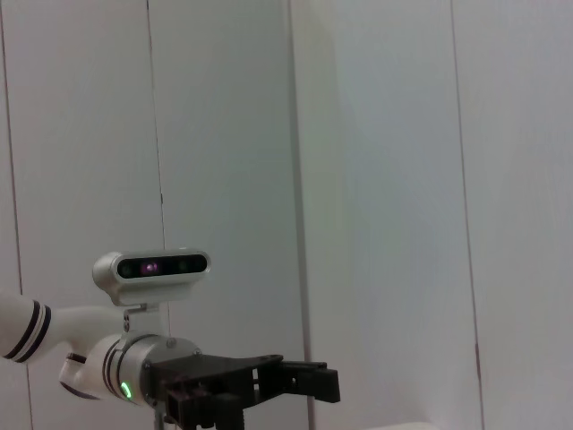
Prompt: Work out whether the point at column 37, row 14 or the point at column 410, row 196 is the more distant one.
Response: the point at column 37, row 14

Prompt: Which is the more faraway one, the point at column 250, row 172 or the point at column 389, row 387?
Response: the point at column 250, row 172

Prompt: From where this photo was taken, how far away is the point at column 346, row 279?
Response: 114.6 centimeters

